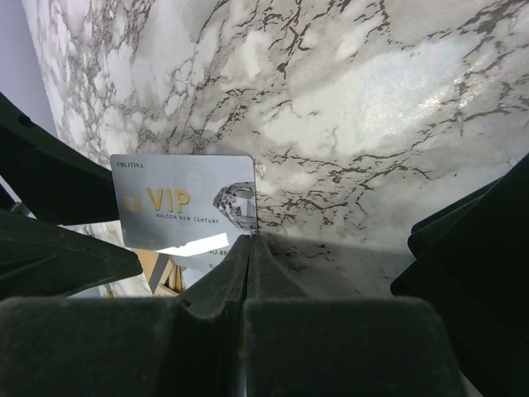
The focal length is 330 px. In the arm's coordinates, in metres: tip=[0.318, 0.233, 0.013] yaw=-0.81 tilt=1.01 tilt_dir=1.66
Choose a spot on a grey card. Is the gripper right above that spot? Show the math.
Grey card: at (186, 207)
Spot straight below the gripper: (260, 240)
Error right in the picture ~ -0.034 m
Error up in the picture ~ 0.011 m
Picture right, in the arm's axes = (cos(yaw), sin(yaw)) = (cos(-0.81), sin(-0.81)) = (0.689, -0.724)
Picture up, in the arm's axes = (-sin(yaw), cos(yaw)) = (0.724, 0.689)
Move = error right * picture right + error up * picture up = -0.034 * (0.689, -0.724) + 0.011 * (0.724, 0.689) = (-0.015, 0.032) m
Goal = tip + move = (0.318, 0.233) + (-0.015, 0.032) = (0.303, 0.265) m
Distance to move = sqrt((-0.015)**2 + 0.032**2) = 0.035 m
Lined up (within 0.02 m)? 0.035 >= 0.02, so no
